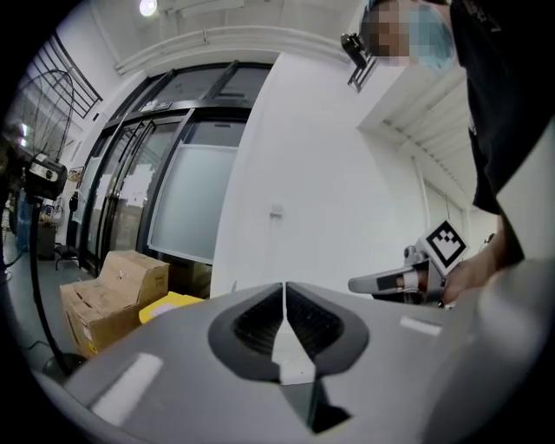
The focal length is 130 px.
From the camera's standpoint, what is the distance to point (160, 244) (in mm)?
1071

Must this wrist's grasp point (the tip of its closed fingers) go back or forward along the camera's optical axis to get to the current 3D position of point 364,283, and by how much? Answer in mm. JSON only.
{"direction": "forward", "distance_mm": 50}

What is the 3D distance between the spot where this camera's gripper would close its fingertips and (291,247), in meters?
0.78

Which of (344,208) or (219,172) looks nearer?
(344,208)

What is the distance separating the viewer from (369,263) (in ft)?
3.06

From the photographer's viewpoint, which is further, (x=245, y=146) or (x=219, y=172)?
(x=219, y=172)

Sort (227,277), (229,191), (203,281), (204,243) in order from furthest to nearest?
(203,281)
(204,243)
(229,191)
(227,277)

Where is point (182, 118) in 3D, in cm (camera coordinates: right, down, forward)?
(-130.7, -138.3, 124.9)

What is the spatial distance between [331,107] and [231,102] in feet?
4.08

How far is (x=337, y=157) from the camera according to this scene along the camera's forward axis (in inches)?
41.16

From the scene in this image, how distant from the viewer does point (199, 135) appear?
133.2 centimetres

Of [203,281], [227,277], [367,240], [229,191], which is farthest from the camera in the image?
[203,281]

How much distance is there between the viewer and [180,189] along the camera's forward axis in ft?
3.85

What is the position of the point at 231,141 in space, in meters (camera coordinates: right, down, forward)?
(-0.570, -0.933, 1.359)

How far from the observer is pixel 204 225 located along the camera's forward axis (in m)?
1.15

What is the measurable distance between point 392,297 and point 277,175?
938 mm

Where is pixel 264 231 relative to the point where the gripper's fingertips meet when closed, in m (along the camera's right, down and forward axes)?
(-0.105, 0.017, 0.756)

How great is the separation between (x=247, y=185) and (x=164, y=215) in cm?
103.0

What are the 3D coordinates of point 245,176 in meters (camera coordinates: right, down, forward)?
(-0.243, -0.321, 0.906)

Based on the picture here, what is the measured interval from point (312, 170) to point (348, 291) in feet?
3.26

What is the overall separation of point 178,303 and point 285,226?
2.730ft

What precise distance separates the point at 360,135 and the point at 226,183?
4.970 feet

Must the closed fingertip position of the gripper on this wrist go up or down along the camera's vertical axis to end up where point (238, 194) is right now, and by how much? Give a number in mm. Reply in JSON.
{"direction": "up", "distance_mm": 232}

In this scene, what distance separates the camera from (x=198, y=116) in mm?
1334

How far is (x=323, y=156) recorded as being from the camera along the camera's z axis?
1024mm

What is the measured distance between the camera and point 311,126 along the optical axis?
1.07 m
